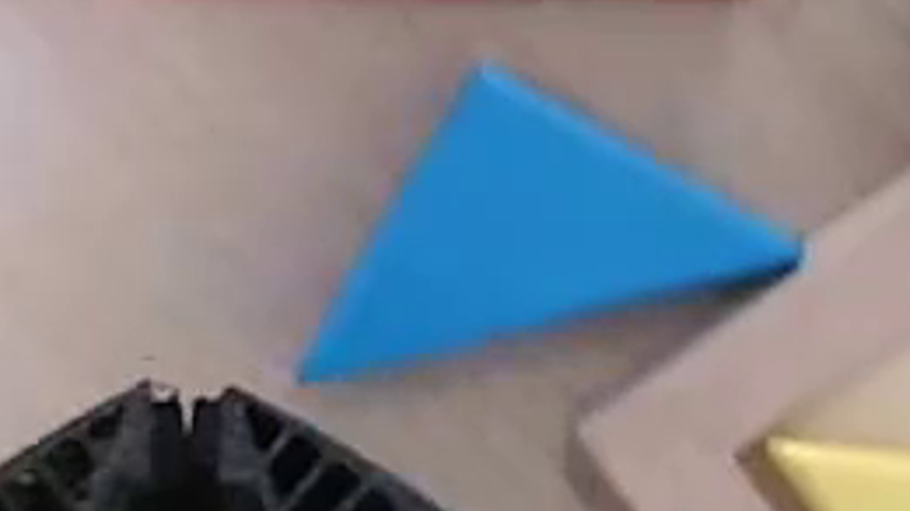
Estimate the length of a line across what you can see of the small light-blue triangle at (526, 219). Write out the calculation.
True size ≈ 2.5 cm
Opposite edges: (490, 69), (553, 327)
Apparent size = √((553 − 490)² + (327 − 69)²) = 266 px
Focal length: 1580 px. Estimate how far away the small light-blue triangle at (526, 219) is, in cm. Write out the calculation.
Depth = focal length × true size / apparent size = 1580 × 2.5 / 266 = 14.8 cm
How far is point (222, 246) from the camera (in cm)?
15.5
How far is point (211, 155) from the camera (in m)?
0.154
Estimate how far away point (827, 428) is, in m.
0.149
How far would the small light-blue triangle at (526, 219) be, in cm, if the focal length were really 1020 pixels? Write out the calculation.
Depth = focal length × true size / apparent size = 1020 × 2.5 / 266 = 9.6 cm
